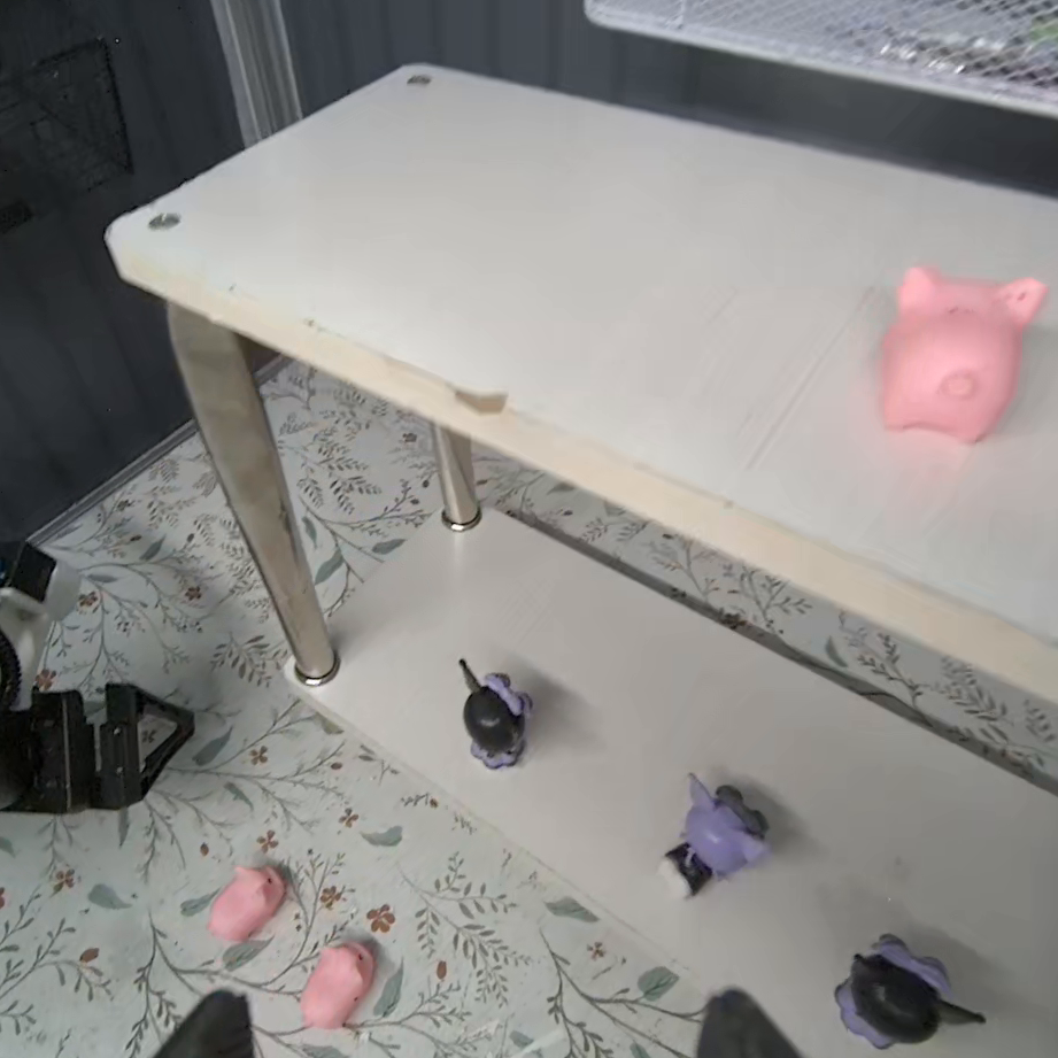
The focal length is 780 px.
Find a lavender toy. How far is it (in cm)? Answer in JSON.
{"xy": [727, 829], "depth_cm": 39.4}
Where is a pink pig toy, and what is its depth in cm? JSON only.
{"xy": [957, 332], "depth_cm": 18.7}
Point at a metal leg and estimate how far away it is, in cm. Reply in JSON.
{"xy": [214, 370], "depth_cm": 34.2}
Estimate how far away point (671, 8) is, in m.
0.385
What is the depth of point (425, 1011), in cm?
44.6
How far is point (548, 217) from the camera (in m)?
0.289
